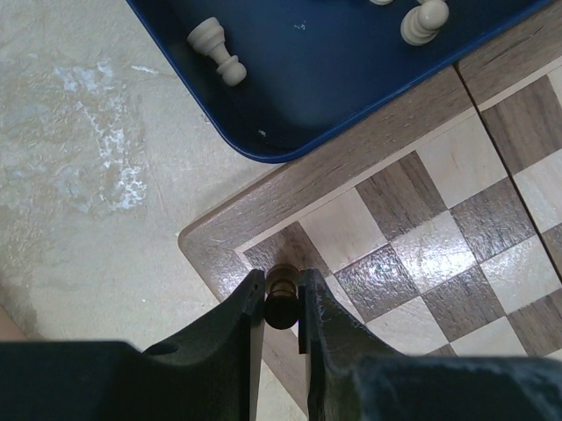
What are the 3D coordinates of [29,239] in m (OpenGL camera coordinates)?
(-0.137, -0.016, -0.215)

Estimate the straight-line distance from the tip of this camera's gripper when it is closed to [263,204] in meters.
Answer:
0.037

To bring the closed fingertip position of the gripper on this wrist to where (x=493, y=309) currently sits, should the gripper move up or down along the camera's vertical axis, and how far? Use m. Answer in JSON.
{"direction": "down", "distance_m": 0.020}

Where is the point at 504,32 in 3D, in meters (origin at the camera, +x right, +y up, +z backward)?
(0.087, 0.069, -0.140)

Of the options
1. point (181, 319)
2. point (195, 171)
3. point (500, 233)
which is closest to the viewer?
point (500, 233)

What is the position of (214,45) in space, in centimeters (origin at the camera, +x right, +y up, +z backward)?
(-2.8, 7.0, -16.3)

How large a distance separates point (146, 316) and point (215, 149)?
105mm

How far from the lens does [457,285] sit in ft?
0.554

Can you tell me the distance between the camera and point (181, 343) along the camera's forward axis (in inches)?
3.02

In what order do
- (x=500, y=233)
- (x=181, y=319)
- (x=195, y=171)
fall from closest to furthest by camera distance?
1. (x=500, y=233)
2. (x=195, y=171)
3. (x=181, y=319)

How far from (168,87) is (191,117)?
0.69 inches

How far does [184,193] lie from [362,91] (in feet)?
0.333

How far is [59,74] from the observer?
7.46 inches

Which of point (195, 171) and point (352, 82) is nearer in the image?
point (352, 82)

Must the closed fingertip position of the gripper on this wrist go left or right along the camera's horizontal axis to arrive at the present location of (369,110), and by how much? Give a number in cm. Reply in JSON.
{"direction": "right", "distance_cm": 2.8}

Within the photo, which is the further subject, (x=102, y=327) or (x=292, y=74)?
(x=102, y=327)

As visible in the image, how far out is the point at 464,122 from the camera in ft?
0.492

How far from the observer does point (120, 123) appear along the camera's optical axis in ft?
0.631

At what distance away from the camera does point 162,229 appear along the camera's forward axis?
205 millimetres

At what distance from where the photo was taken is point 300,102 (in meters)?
0.177

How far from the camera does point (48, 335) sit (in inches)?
9.07

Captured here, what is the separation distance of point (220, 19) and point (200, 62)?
1.11 inches

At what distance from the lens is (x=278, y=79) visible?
0.176 metres

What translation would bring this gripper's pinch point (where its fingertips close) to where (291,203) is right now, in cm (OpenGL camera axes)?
(0.1, 2.9, -1.9)

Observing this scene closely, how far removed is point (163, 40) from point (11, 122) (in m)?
0.121

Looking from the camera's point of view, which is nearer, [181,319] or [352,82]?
[352,82]

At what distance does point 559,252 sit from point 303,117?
0.132m
